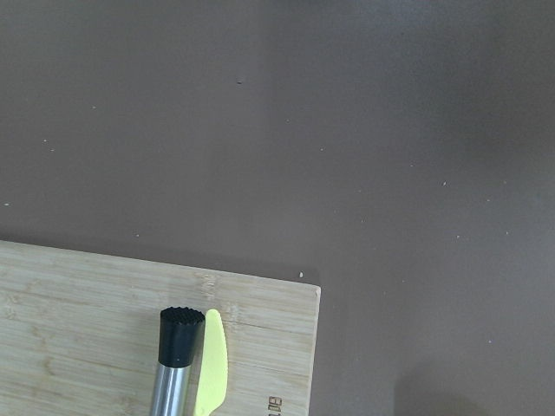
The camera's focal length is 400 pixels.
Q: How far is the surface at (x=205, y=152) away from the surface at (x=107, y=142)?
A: About 9.0 centimeters apart.
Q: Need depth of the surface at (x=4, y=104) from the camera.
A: I'd estimate 36.4 centimeters.
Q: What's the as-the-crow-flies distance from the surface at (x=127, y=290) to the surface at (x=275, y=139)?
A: Straight line: 17.1 centimeters.
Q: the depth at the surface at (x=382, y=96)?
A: Close to 30.0 centimeters.
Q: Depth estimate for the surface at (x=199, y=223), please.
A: The camera is 32.9 centimeters from the surface at (x=199, y=223).
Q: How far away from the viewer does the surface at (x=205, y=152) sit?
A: Approximately 32.8 centimeters.
